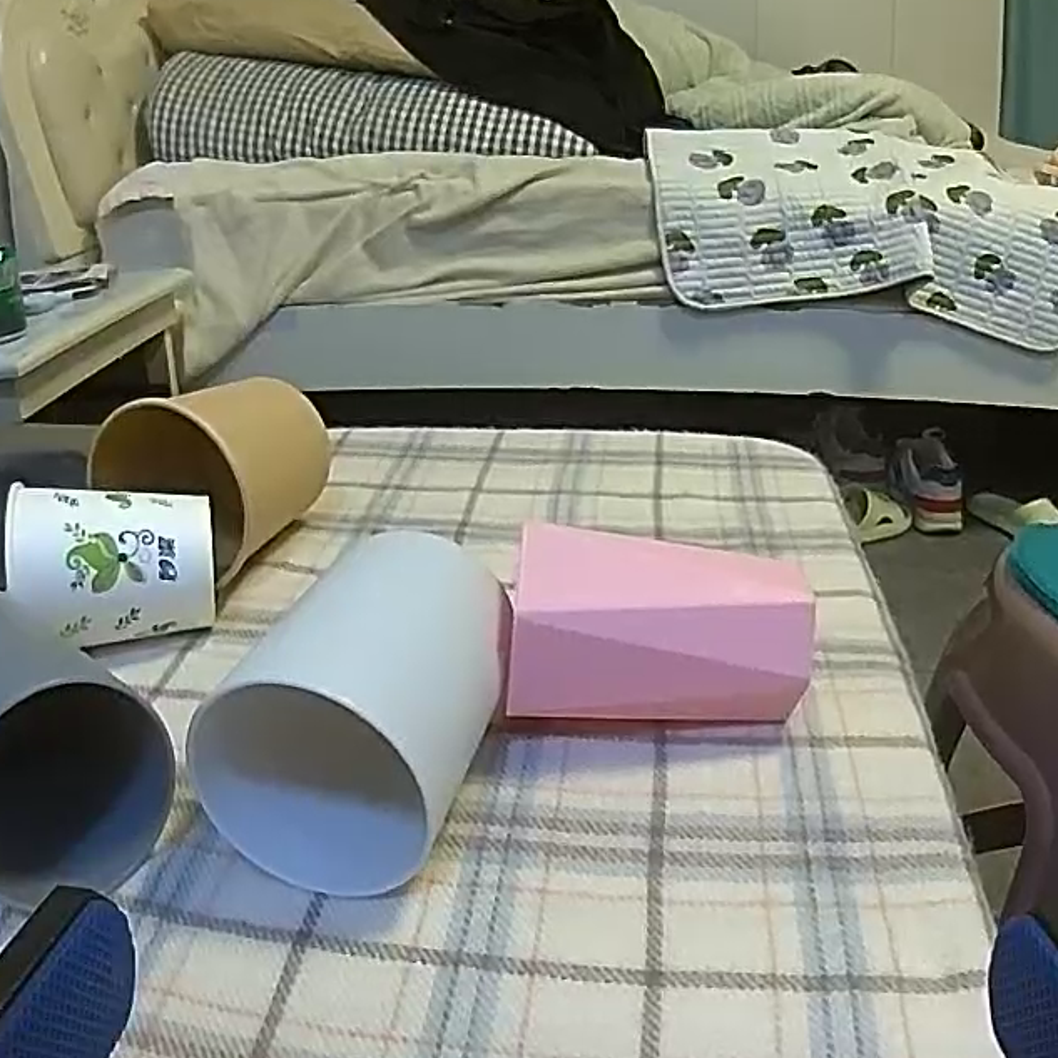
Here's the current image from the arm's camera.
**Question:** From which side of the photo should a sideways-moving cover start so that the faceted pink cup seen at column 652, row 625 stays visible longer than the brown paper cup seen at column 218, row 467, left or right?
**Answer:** left

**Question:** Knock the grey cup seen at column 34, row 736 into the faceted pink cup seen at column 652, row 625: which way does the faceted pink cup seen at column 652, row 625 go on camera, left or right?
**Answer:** right

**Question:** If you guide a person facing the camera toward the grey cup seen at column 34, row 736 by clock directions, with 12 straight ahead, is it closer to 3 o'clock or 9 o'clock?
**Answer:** 3 o'clock

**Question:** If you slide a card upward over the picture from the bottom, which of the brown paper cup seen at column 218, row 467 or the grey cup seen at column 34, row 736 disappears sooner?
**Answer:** the grey cup

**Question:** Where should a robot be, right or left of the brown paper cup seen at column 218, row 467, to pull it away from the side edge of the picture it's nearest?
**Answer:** right

